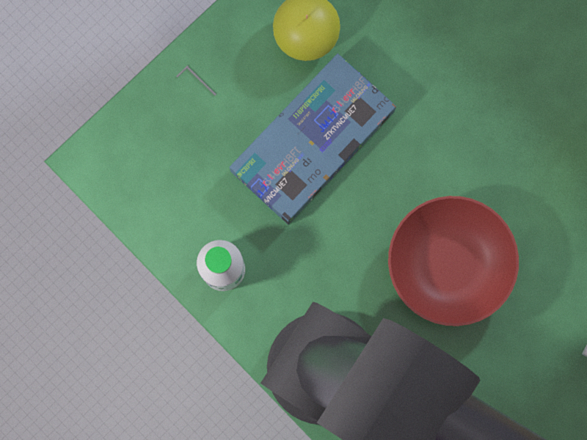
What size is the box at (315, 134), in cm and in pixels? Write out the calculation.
Real size: about 19.5 cm
Endpoints: (257, 197), (367, 80)
Size in the image = sqrt((367 - 257)^2 + (197 - 80)^2) = 161 px
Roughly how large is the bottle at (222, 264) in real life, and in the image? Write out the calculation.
Real size: about 5.0 cm
Endpoints: (201, 275), (240, 255)
Size in the image = sqrt((240 - 201)^2 + (275 - 255)^2) = 44 px
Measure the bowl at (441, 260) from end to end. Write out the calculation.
Real size: about 15.4 cm
Endpoints: (388, 260), (518, 260)
Size in the image = 518 - 388 = 130 px
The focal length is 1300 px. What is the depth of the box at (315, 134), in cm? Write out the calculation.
Distance = focal length * real size / size in the image = 1300 * 19.5 / 161 = 157.5 cm
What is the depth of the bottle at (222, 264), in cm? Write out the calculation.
Distance = focal length * real size / size in the image = 1300 * 5.0 / 44 = 147.7 cm
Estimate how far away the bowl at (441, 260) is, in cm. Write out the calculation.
Distance = focal length * real size / size in the image = 1300 * 15.4 / 130 = 154.0 cm
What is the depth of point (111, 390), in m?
2.331
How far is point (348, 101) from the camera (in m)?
1.575
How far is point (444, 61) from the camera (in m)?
1.618
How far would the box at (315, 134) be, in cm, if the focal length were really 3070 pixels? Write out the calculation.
Distance = focal length * real size / size in the image = 3070 * 19.5 / 161 = 371.8 cm
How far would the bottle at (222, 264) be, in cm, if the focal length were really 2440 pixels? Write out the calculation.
Distance = focal length * real size / size in the image = 2440 * 5.0 / 44 = 277.3 cm
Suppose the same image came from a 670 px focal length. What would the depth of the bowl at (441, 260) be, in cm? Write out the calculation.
Distance = focal length * real size / size in the image = 670 * 15.4 / 130 = 79.4 cm
